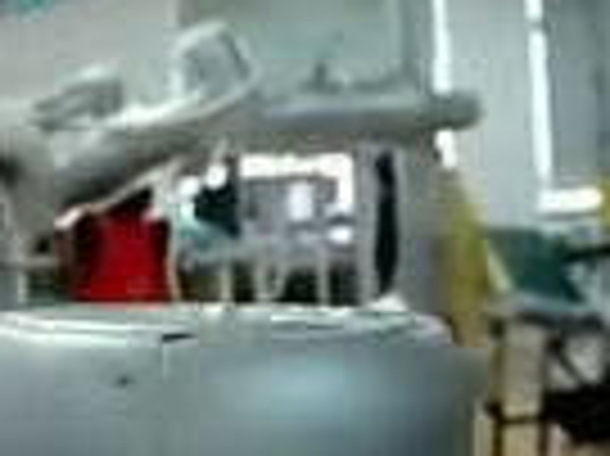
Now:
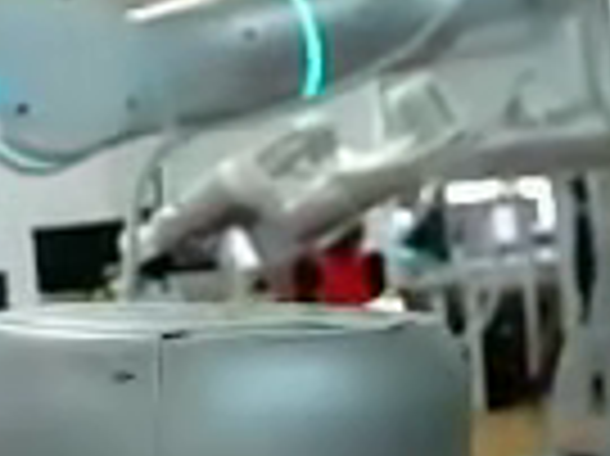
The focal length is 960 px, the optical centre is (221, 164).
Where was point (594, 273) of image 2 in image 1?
[395, 258]
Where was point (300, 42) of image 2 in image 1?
out of view
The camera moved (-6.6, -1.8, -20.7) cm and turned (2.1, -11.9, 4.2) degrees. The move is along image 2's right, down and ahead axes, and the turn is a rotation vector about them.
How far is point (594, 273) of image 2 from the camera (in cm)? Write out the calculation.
In image 1: (395, 258)
Lens distortion: too large to triangulate
Estimated depth ≈ 228.1 cm
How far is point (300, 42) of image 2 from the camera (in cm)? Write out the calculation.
In image 1: out of view, so can't triangulate
Estimated depth ≈ 68.7 cm
